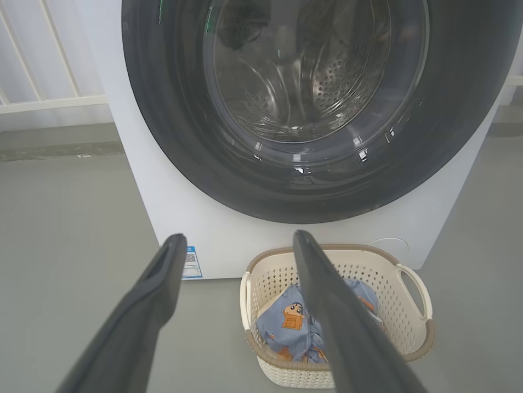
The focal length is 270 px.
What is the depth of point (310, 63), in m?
0.40
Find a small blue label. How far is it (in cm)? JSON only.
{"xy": [193, 270], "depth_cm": 59.4}
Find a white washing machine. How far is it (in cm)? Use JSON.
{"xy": [305, 107], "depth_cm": 43.8}
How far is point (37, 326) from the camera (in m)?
0.56
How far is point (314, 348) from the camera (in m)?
0.44
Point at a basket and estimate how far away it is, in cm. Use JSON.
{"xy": [363, 264], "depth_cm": 52.3}
